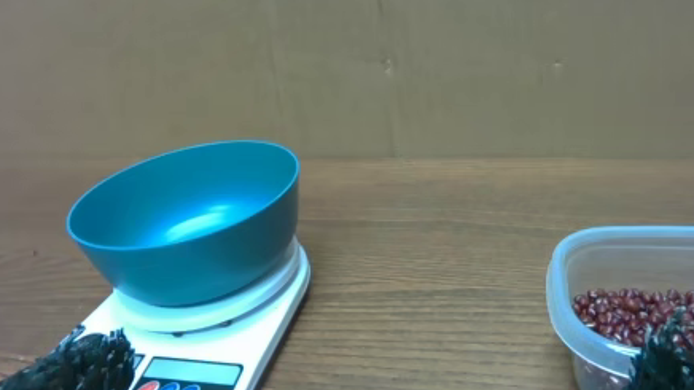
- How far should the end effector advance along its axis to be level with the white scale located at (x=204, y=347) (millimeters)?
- 188 mm along the approach axis.
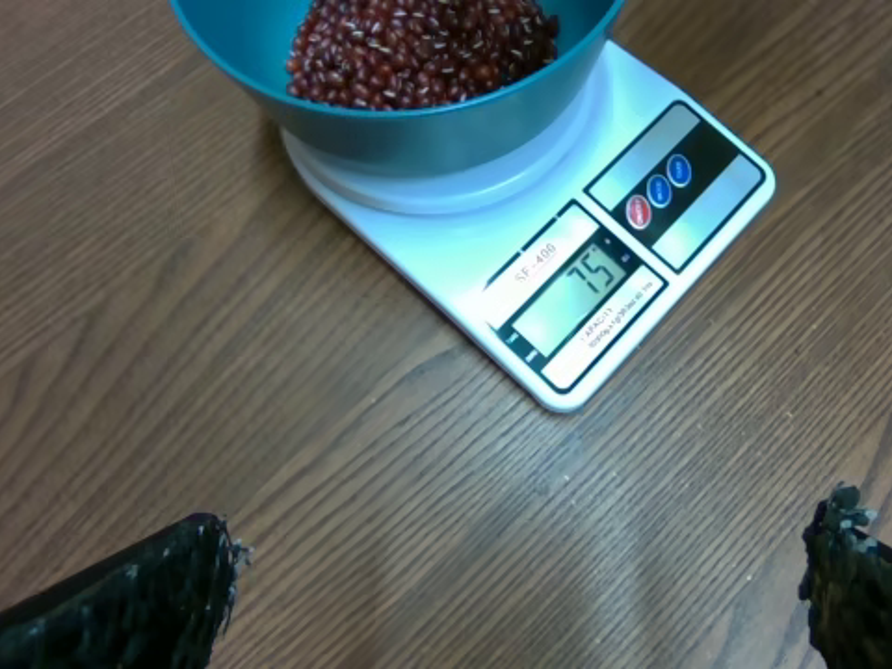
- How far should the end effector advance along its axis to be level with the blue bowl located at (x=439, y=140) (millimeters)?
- 137 mm along the approach axis.
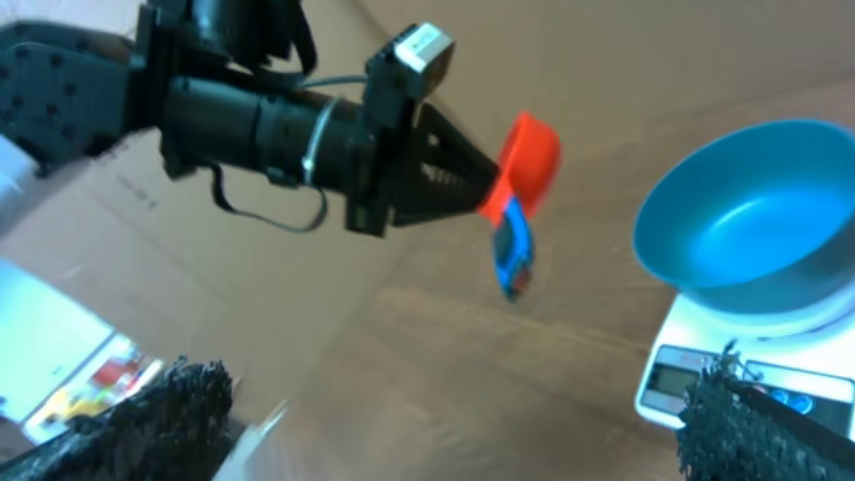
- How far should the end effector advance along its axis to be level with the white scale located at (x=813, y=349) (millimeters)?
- 183 mm along the approach axis.
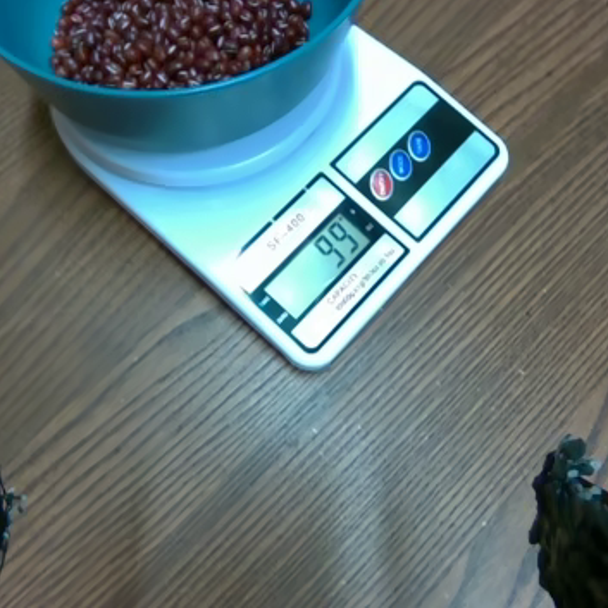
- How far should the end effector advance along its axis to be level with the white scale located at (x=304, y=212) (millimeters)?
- 179 mm along the approach axis.
